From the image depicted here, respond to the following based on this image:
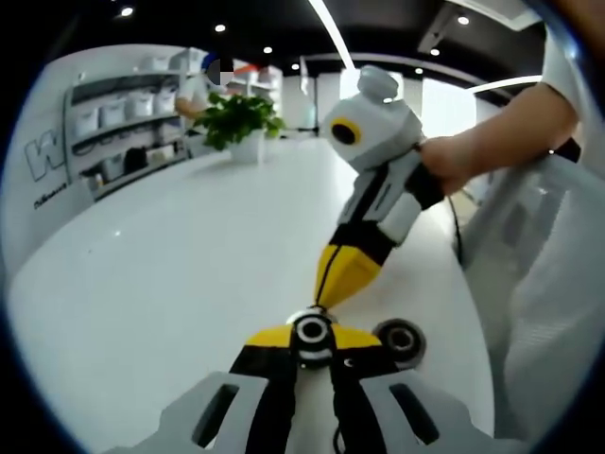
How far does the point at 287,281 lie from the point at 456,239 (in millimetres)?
254

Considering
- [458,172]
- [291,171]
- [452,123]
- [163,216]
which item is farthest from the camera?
[452,123]

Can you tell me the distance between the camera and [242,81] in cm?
254.8

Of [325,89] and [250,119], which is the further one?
[325,89]

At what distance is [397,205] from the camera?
0.124 metres

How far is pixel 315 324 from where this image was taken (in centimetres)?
12.6

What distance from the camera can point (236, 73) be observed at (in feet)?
8.629

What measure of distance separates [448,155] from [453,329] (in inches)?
6.10

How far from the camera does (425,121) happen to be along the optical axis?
382.9 cm

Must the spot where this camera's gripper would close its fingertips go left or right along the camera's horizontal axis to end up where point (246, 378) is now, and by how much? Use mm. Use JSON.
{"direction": "left", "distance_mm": 26}

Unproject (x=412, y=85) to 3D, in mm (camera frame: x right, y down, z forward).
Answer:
(2580, -3635, 3508)

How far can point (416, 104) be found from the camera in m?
3.722

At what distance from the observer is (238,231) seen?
27.3cm

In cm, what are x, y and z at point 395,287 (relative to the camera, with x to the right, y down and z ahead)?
(8.4, 5.3, 17.7)

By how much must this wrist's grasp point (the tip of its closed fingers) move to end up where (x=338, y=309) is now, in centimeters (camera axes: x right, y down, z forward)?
(2.2, 0.6, 4.3)

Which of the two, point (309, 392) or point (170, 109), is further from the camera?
point (170, 109)

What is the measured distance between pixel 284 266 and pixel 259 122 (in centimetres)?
62.4

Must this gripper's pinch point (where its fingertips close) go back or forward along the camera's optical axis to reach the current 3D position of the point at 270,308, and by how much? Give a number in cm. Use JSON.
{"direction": "forward", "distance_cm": 4.4}

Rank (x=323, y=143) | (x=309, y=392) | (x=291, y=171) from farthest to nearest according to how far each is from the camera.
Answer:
1. (x=323, y=143)
2. (x=291, y=171)
3. (x=309, y=392)

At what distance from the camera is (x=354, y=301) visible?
16.6cm

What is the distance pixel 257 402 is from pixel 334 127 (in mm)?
180

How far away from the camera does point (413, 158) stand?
131mm

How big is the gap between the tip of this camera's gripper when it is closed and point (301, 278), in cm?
7.9

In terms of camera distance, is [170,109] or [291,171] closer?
[291,171]

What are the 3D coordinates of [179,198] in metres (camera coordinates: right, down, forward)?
(-0.317, -0.084, 0.417)

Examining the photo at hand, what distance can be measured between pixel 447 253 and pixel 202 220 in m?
0.372

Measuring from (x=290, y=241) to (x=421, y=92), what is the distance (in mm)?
5537
